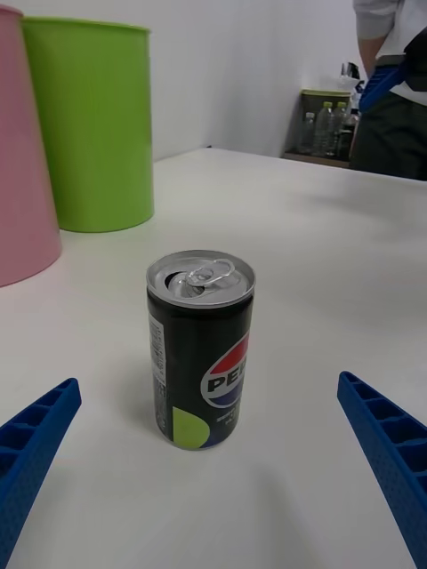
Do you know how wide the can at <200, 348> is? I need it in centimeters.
4.8 cm.
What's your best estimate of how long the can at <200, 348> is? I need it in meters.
0.112 m.
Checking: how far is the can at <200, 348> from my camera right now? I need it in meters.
0.158 m.
